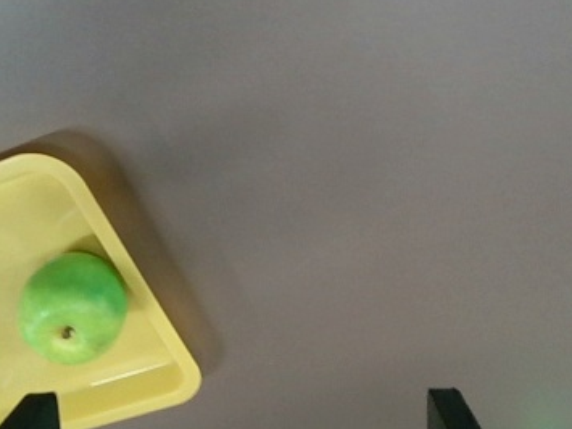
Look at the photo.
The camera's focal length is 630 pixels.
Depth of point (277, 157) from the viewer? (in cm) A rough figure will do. roughly 47cm
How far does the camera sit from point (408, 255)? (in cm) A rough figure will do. roughly 51cm
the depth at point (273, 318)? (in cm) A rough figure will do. roughly 55cm
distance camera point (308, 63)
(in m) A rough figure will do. roughly 0.43m
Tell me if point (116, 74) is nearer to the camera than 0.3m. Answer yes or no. no
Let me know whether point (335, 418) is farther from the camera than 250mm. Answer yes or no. yes
